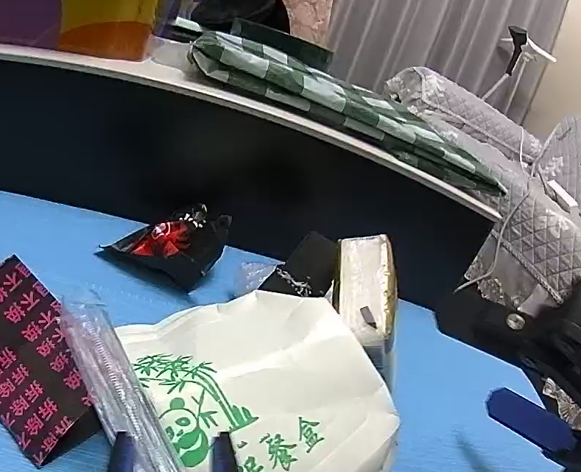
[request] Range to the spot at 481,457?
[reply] 237 millimeters
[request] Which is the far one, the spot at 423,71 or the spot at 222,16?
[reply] The spot at 423,71
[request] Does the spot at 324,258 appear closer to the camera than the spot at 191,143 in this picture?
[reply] Yes
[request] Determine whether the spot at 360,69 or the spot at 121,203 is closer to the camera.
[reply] The spot at 121,203
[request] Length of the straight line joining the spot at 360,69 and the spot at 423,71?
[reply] 487 millimeters
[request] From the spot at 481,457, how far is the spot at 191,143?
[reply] 264 millimeters
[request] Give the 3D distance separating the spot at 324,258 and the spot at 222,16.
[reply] 552 millimeters
